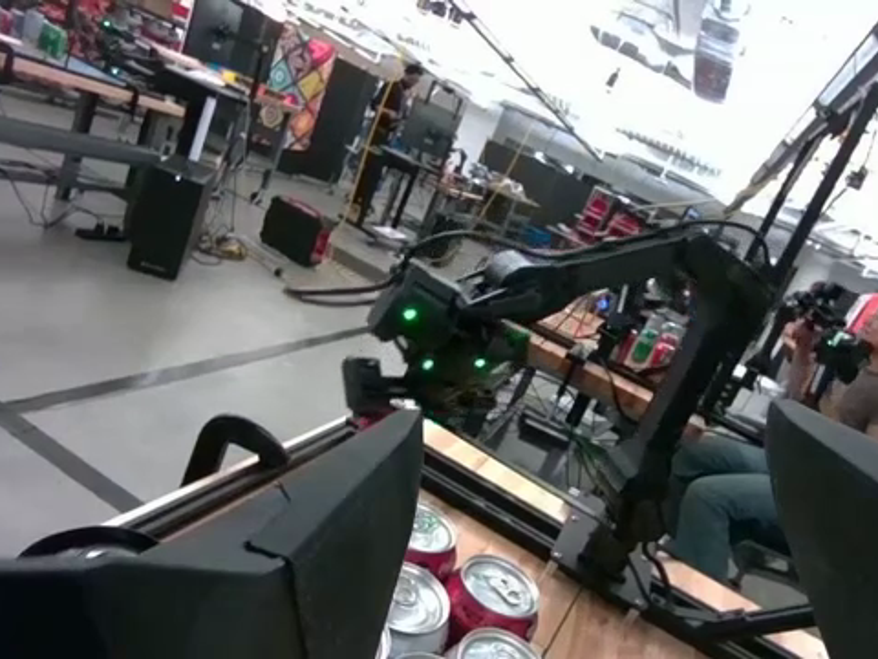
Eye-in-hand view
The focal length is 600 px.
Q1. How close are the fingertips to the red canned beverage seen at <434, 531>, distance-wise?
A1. Approximately 32 centimeters

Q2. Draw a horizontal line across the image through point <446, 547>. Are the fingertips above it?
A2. Yes

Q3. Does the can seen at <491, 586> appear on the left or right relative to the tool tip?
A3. Left

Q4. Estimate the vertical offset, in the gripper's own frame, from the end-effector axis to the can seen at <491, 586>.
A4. Down: 22 centimeters

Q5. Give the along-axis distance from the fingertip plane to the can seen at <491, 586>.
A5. Approximately 20 centimeters

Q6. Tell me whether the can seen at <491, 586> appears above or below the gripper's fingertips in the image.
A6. Below

